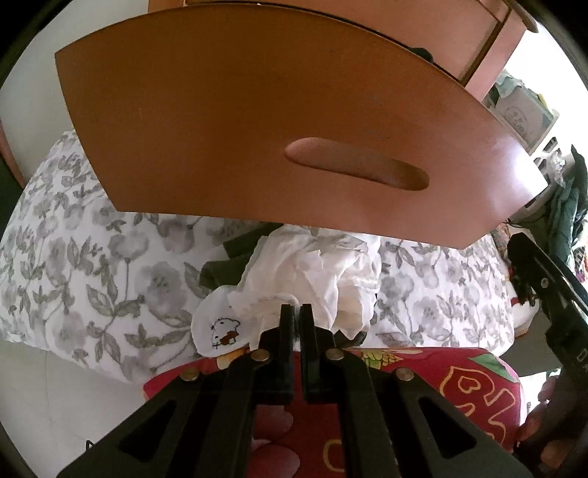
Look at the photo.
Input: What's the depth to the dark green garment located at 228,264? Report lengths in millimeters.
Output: 213 millimeters
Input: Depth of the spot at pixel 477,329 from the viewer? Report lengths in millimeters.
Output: 326 millimeters
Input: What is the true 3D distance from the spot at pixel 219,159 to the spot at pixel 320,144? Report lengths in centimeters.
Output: 5.7 centimeters
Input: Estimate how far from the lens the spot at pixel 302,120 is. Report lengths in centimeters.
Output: 9.7 centimeters
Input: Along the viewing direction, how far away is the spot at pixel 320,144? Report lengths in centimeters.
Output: 11.1 centimeters
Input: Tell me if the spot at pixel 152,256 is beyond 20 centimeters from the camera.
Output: yes
